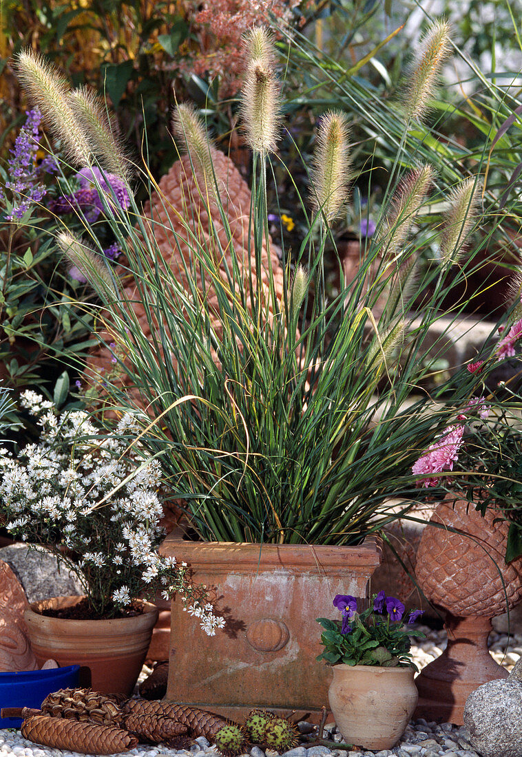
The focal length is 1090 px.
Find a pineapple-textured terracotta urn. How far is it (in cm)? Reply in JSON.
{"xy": [463, 603], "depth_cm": 139.7}
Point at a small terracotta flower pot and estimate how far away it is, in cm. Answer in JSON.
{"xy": [92, 643], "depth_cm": 143.2}
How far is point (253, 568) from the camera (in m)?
1.349
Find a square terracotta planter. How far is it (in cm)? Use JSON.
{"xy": [260, 623], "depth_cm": 134.6}
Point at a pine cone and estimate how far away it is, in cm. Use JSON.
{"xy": [180, 716], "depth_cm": 130.3}
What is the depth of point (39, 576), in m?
1.625
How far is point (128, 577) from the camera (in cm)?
147.5
